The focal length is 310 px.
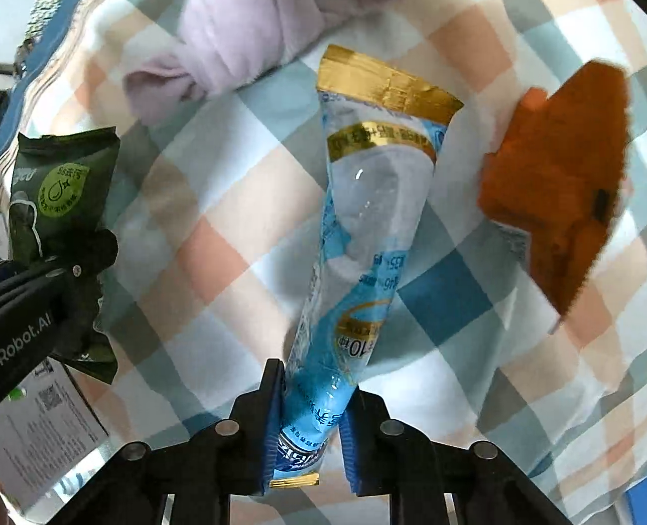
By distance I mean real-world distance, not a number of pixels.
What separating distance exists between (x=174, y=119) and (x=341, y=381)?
5.38 inches

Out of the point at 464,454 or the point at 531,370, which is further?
the point at 531,370

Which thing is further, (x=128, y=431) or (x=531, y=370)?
(x=128, y=431)

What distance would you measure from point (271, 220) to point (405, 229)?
0.235 feet

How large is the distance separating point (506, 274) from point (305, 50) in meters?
0.129

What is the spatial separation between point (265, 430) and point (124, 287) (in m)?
0.126

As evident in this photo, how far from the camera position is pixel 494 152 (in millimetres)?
108

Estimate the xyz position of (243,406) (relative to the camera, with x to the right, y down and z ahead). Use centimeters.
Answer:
(-2.4, 4.3, 8.4)

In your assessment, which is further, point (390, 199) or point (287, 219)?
point (287, 219)

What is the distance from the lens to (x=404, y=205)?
6.8cm

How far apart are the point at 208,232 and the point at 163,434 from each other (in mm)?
143

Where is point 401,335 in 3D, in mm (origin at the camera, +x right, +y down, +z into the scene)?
(34, 31, 128)

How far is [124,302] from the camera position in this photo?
0.149 m

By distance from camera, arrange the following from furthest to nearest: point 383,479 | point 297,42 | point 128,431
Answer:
point 128,431
point 297,42
point 383,479

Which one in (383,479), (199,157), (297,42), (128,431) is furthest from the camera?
(128,431)

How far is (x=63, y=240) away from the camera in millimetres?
110

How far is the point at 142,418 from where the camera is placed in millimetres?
165

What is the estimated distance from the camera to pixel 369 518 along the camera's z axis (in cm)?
15.0

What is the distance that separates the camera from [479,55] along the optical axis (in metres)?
0.100

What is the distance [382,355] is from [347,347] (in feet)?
0.195

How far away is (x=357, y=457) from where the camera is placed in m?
0.066

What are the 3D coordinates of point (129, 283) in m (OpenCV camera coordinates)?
(-0.107, 0.009, 0.147)

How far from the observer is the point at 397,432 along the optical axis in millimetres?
70
